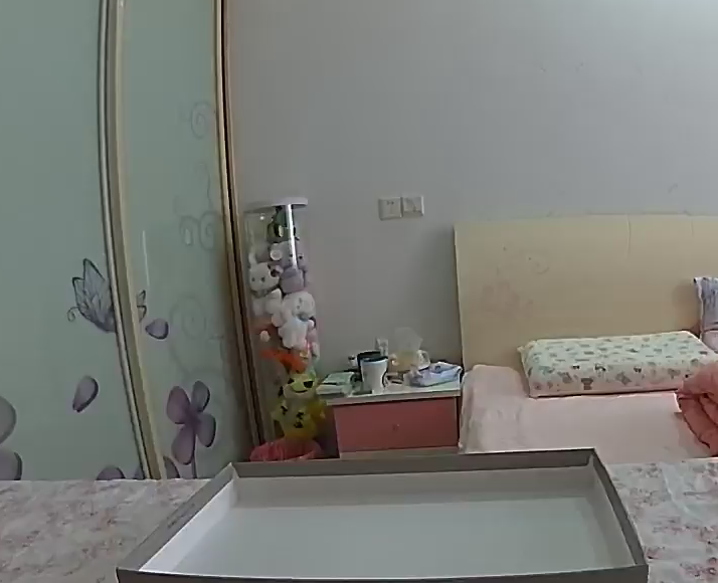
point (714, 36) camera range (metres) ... 2.17
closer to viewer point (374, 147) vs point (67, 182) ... point (67, 182)
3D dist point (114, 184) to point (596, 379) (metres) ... 1.58
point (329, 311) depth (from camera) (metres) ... 2.52
